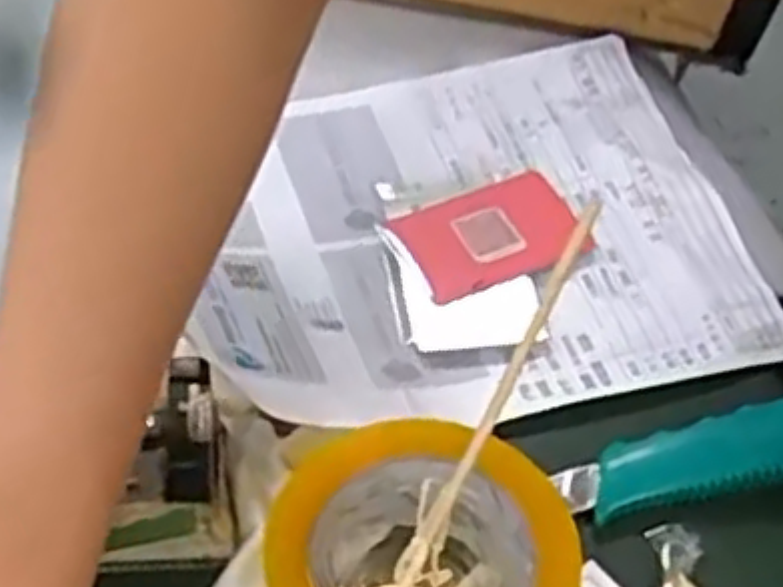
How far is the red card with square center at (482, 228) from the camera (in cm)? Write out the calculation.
Opposite edges: (414, 262), (571, 208)
Real size ≈ 7.8 cm
Apparent size = sqrt((571 - 414)^2 + (262 - 208)^2) = 166 px
Focal length ≈ 1170 px
Distance from the camera = focal length * real size / apparent size = 1170 * 7.8 / 166 = 55.0 cm
